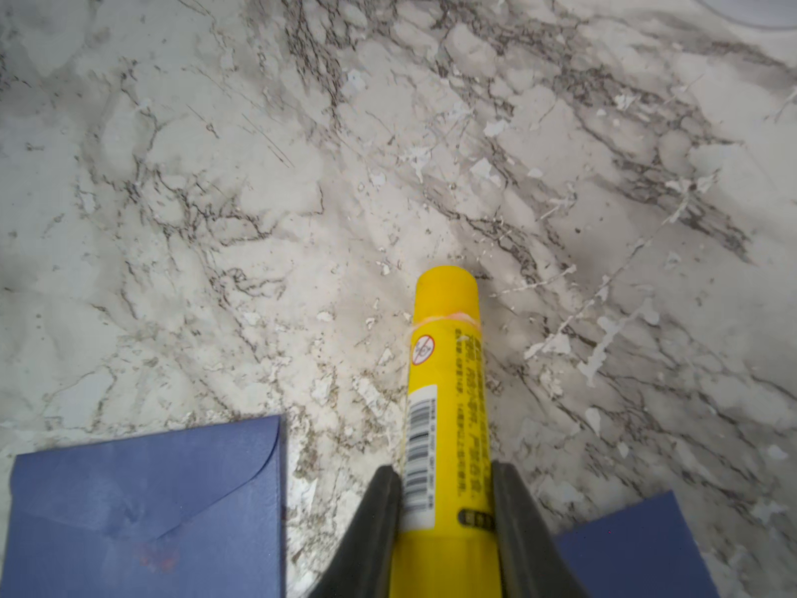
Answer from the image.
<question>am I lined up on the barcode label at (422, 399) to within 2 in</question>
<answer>yep</answer>
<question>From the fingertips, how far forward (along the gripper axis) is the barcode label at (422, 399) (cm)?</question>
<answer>0.8</answer>
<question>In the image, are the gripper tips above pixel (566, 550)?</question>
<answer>yep</answer>
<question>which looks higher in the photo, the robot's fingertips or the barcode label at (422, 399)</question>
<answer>the barcode label at (422, 399)</answer>
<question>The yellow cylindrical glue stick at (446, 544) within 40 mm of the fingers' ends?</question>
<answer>yep</answer>
